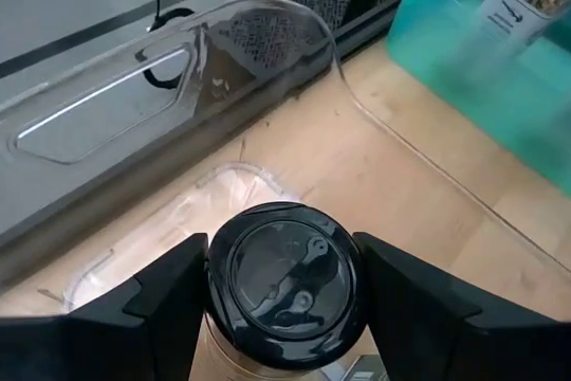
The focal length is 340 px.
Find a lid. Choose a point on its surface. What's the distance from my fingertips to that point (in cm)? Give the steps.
Where the fingertips would meet: pixel (277, 253), depth ≈ 11.0 cm
Lid: pixel (287, 305), depth ≈ 8.0 cm
Ahead = object depth − fingertip depth = 8.0 − 11.0 = -3.0 cm
Right of the fingertips ≈ -0.1 cm
Down from the fingertips ≈ 0.7 cm
Total distance = √(ahead² + right² + down²) = √((-3.0)² + (-0.1)² + 0.7²) = 3.1 cm
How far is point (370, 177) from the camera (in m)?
0.237
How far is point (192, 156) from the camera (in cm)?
20.9
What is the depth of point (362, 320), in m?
0.081
